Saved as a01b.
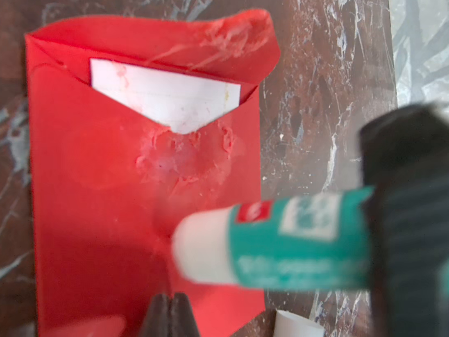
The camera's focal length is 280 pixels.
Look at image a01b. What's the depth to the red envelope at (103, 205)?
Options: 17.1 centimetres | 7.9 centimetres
7.9 centimetres
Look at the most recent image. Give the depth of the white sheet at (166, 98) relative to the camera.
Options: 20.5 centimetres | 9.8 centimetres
9.8 centimetres
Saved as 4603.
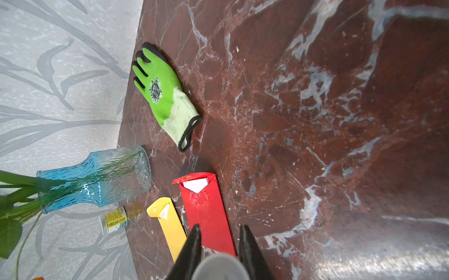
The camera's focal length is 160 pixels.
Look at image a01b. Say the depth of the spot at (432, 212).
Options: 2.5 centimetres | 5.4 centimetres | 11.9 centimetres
5.4 centimetres
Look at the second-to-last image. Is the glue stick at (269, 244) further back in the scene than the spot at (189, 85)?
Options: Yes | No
No
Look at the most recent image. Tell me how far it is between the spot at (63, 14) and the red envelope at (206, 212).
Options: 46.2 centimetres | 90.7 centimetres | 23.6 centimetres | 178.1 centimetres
46.2 centimetres
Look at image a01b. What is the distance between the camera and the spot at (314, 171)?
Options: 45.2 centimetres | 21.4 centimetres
21.4 centimetres
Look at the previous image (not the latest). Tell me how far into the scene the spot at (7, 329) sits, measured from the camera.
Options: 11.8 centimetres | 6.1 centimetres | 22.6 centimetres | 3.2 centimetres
6.1 centimetres
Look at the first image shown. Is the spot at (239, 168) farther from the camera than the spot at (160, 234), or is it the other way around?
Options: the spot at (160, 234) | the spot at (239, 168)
the spot at (239, 168)
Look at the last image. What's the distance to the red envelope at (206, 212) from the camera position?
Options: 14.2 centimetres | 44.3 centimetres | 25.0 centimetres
25.0 centimetres
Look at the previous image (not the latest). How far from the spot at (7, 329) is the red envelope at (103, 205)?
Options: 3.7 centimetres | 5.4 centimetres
3.7 centimetres
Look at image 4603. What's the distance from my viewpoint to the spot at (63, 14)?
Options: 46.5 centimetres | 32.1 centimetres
32.1 centimetres
